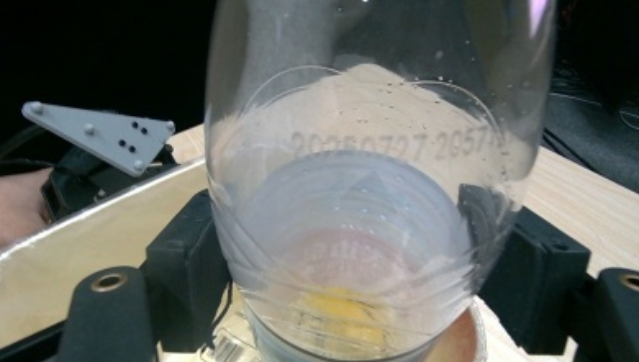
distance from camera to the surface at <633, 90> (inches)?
Approximately 57.7 inches.
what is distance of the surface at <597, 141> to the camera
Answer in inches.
58.2 inches from the camera.
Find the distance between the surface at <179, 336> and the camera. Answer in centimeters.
Its depth is about 7.1 centimeters.
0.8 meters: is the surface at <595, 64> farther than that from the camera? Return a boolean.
True
